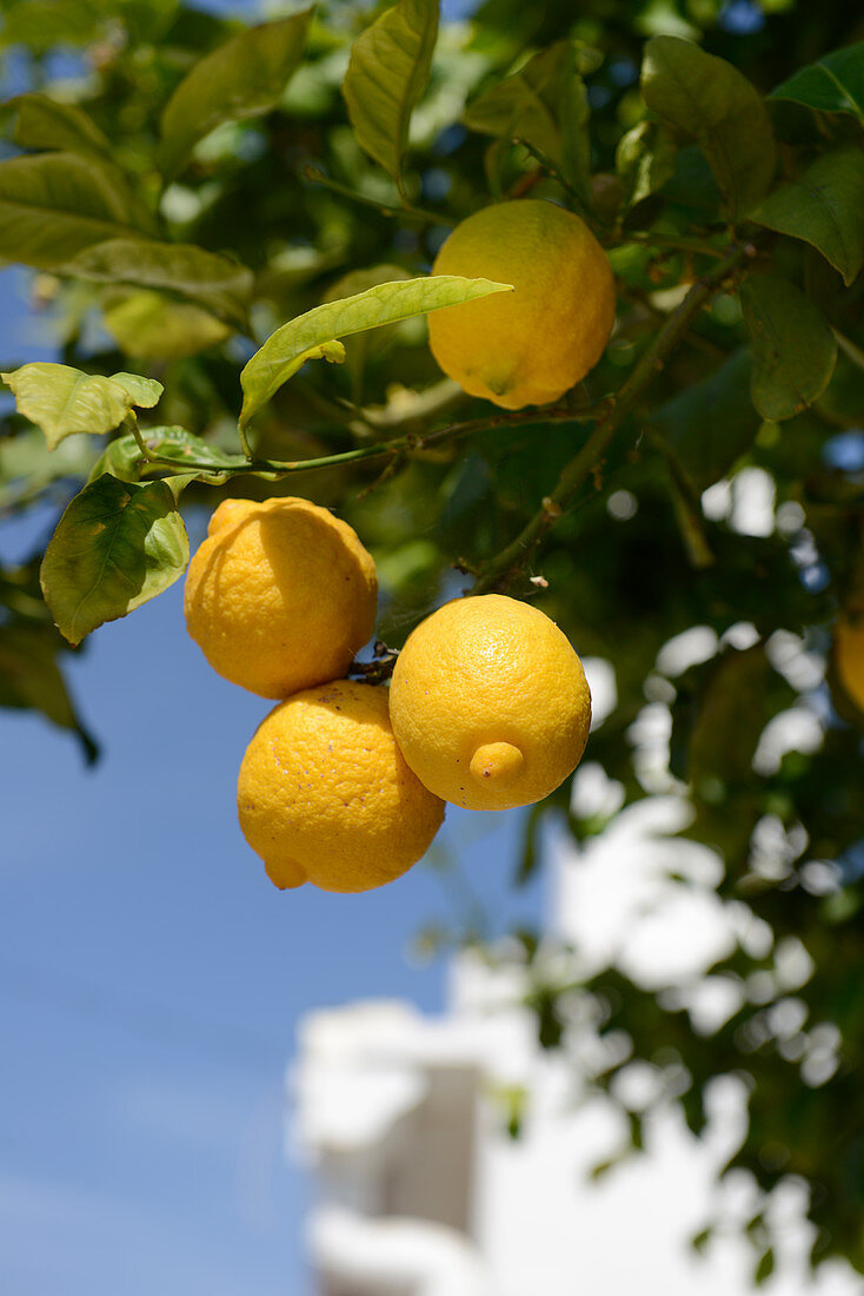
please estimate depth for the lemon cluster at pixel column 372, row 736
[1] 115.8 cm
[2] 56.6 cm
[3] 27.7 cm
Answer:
[2] 56.6 cm
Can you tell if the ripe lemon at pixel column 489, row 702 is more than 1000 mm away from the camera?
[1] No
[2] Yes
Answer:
[1] No
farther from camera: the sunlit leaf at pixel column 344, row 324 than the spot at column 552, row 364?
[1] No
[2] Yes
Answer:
[1] No
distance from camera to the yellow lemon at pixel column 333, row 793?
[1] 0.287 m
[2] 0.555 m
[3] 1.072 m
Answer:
[2] 0.555 m
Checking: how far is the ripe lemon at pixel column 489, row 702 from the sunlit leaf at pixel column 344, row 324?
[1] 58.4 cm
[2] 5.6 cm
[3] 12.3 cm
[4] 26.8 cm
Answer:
[3] 12.3 cm
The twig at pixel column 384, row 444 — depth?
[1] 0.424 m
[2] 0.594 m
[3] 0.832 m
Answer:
[2] 0.594 m
